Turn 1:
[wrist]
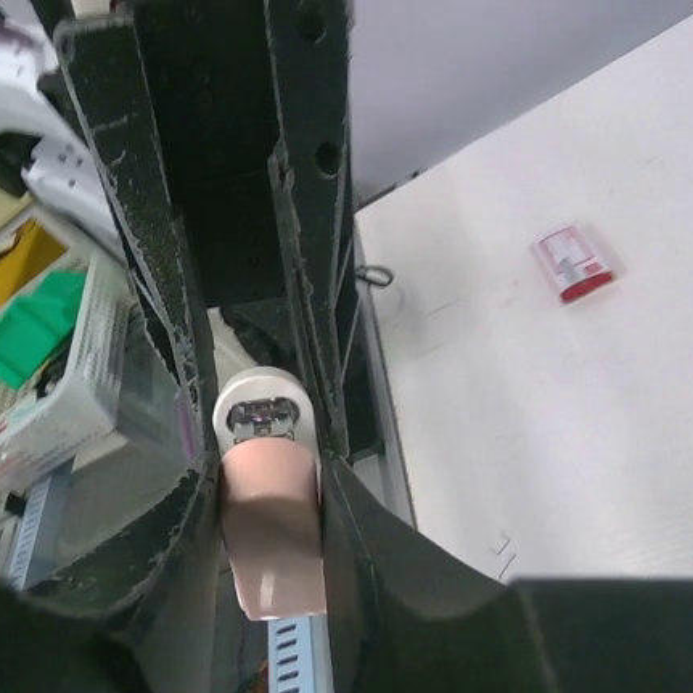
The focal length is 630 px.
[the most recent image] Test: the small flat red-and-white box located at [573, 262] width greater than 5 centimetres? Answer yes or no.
no
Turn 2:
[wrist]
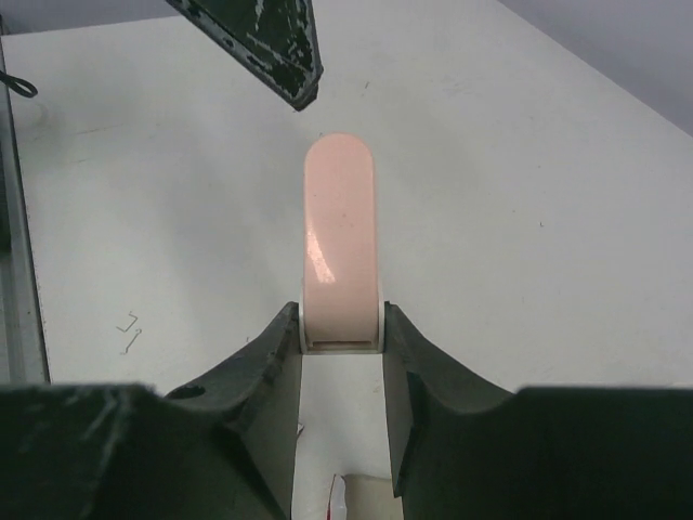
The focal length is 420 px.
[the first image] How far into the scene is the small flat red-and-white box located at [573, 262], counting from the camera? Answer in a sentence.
The camera sees the small flat red-and-white box located at [573, 262] at a depth of 46.8 centimetres.
